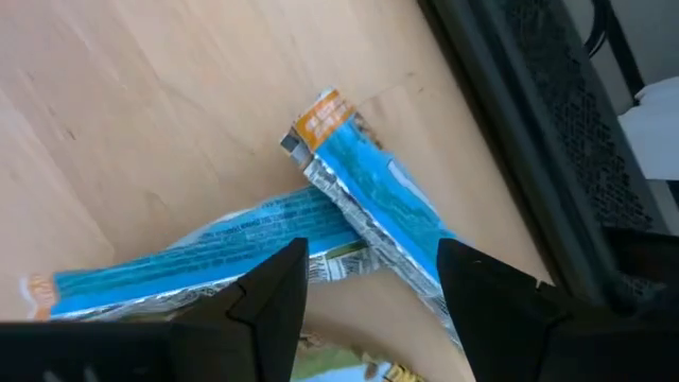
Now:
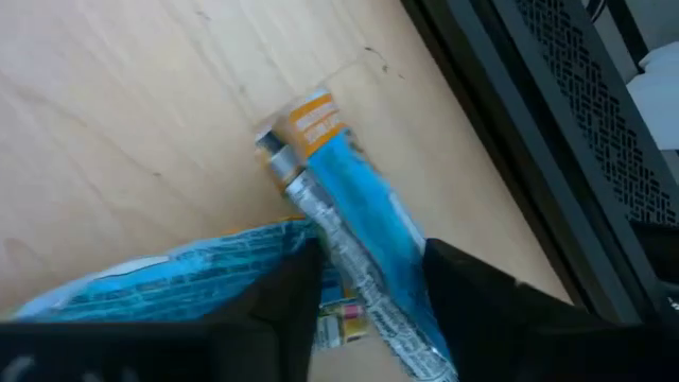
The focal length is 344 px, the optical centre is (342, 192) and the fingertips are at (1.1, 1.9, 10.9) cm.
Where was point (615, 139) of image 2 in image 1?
[606, 164]
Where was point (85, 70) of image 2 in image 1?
[208, 72]
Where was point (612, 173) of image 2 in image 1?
[601, 194]
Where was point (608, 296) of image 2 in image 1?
[579, 275]
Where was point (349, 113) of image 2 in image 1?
[392, 121]
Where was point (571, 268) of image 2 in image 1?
[551, 251]
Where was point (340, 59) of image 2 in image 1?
[388, 81]
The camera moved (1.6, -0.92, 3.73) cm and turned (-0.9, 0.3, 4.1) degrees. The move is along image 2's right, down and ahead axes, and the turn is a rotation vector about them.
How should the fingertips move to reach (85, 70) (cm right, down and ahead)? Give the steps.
Same point in image 1: (208, 72)
Lens distortion: small
With the camera's turn undone = (208, 72) rotated by (0.9, -0.3, -4.1) degrees = (197, 76)
Disparity in x = 197 - 85 = 112 px
Pixels from centre = 197 - 342 = -145 px
Depth = (focal length * move right - pixels from centre * move ahead) / disparity = (344 * 1.6 - (-145) * 3.73) / 112 = (550.4 - (-540.85)) / 112 = 1091.25 / 112 = 9.7 cm
Right of the camera = (x - centre x) * depth / focal length = (85 - 342) * 9.7 / 344 = -7.2 cm
Down from the camera = (y - centre y) * depth / focal length = (70 - 192) * 9.7 / 344 = -3.4 cm
From the fingertips = (right, down, depth) - fingertips = (-7.2, -3.4, 9.7) - (1.1, 1.9, 10.9) = (-8.3, -5.3, -1.2) cm
Would the fingertips close on that exact spot? no
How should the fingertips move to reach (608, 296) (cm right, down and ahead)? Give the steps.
Same point in image 1: (579, 275)
Lens distortion: small
With the camera's turn undone = (579, 275) rotated by (0.9, -0.3, -4.1) degrees = (581, 252)
Disparity in y = 252 - 296 = -44 px
Pixels from centre = 252 - 192 = 60 px
Depth = (focal length * move down - pixels from centre * move ahead) / disparity = (344 * (-0.92) - 60 * 3.73) / (-44) = (-316.48 - 223.8) / (-44) = -540.28 / (-44) = 12.3 cm
Right of the camera = (x - centre x) * depth / focal length = (608 - 342) * 12.3 / 344 = 9.5 cm
Down from the camera = (y - centre y) * depth / focal length = (296 - 192) * 12.3 / 344 = 3.7 cm
From the fingertips = (right, down, depth) - fingertips = (9.5, 3.7, 12.3) - (1.1, 1.9, 10.9) = (8.4, 1.8, 1.4) cm
Would the fingertips close on that exact spot? no
